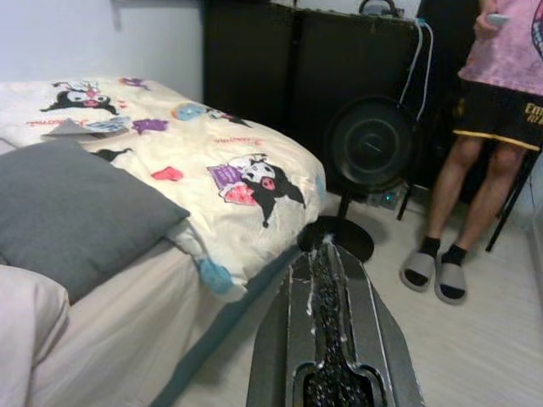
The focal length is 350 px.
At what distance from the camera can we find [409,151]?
1152 millimetres

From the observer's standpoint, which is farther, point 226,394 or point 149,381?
point 226,394

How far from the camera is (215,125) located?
1095 mm

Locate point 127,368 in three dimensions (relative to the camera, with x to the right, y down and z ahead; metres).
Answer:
(-0.248, 0.278, 0.591)

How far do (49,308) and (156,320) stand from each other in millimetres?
193

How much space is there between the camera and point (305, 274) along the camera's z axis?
9.2cm

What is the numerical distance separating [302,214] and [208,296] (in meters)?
0.32

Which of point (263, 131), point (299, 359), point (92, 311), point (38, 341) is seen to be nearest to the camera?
point (299, 359)

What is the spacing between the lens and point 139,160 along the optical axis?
0.85 meters

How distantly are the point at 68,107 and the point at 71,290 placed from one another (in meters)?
0.75

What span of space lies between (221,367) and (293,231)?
1.380 feet

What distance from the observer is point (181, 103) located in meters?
1.22

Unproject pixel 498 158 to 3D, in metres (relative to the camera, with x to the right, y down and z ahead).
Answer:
(0.788, -0.164, 1.201)

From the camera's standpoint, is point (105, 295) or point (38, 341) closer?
point (38, 341)

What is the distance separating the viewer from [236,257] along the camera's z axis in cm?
68.8

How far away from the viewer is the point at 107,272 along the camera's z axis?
0.58 m

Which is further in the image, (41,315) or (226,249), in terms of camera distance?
(226,249)

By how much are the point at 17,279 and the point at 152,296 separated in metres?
0.21

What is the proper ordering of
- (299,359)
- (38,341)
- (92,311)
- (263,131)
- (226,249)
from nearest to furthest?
1. (299,359)
2. (38,341)
3. (92,311)
4. (226,249)
5. (263,131)

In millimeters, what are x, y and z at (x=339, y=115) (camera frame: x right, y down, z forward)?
(222, -300, 1152)

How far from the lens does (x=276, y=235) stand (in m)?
0.79

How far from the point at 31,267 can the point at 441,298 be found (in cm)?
120.4

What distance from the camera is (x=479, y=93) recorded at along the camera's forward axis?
119.9cm
